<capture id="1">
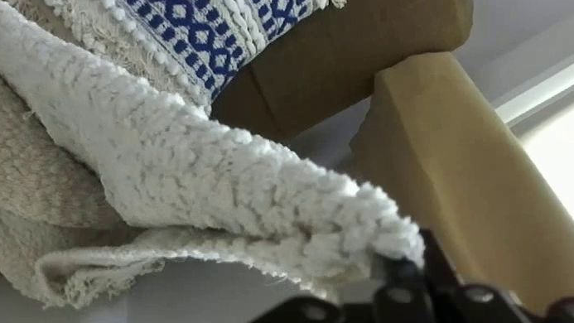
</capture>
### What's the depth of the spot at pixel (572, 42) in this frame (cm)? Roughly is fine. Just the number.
113

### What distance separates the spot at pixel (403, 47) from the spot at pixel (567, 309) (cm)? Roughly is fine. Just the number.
92

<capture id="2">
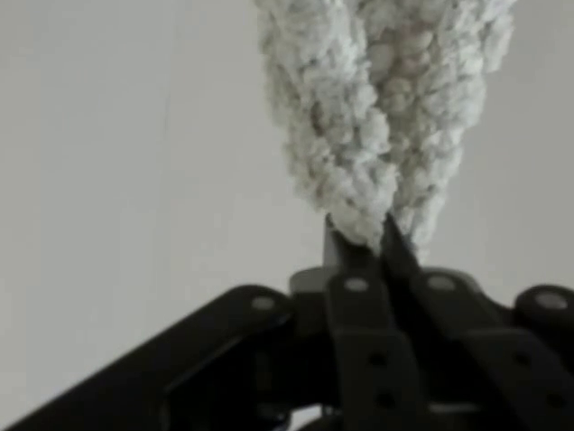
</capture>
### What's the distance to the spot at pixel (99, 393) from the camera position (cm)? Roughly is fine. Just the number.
9

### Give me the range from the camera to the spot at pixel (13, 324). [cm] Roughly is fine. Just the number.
51

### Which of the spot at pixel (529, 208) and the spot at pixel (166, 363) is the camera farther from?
spot at pixel (529, 208)

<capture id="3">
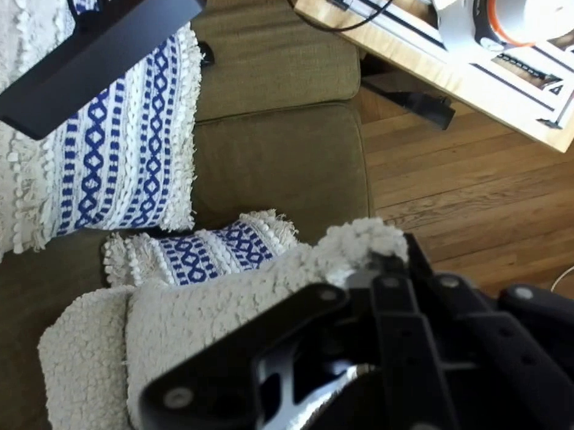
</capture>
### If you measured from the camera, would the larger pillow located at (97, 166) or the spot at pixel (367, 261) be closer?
spot at pixel (367, 261)

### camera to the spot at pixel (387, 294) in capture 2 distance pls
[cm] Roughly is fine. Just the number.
12

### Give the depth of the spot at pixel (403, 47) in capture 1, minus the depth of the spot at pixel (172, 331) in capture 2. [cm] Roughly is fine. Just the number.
89

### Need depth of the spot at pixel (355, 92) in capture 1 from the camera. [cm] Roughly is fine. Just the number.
105

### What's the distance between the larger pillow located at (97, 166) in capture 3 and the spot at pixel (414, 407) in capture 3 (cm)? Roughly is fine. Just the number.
83

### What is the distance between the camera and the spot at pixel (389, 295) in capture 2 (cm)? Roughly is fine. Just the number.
13

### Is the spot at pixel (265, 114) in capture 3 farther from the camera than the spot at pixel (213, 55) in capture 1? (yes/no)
Yes.

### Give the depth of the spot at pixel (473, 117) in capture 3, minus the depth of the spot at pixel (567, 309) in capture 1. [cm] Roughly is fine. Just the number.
151

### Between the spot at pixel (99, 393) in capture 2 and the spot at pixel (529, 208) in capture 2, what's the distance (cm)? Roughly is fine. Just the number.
52

